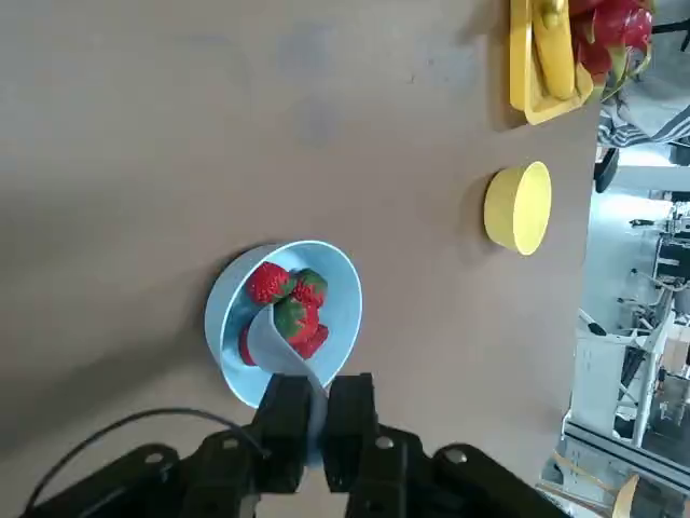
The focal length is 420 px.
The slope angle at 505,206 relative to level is 76°.
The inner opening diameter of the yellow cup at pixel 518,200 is 11.0 cm.
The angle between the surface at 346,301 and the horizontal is 71°.
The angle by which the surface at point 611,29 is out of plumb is 20°.
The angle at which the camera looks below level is 44°.
